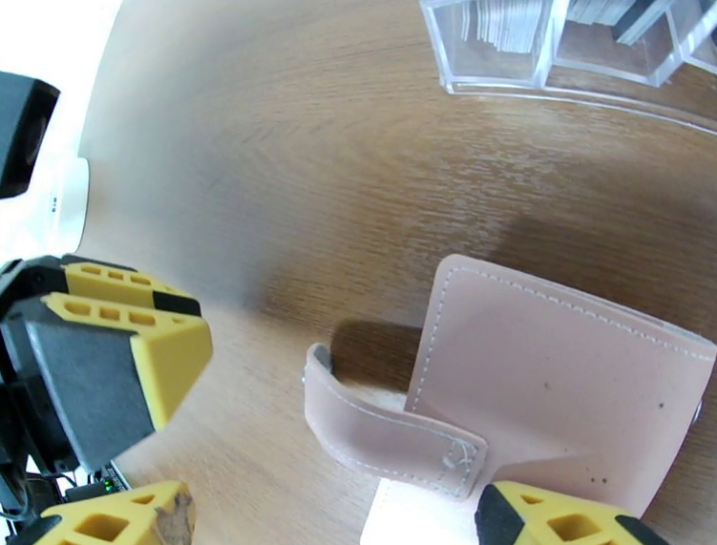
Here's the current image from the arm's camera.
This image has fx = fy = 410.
direct distance the surface at (447,311)–the table at (290,172): 96 mm
the surface at (266,9) to the card holder at (549,380) dist: 215 mm
nearer of the table at (290,172) and the card holder at (549,380): The card holder
the surface at (146,528) depth value: 58 mm
the surface at (632,241) depth (from camera): 87 mm
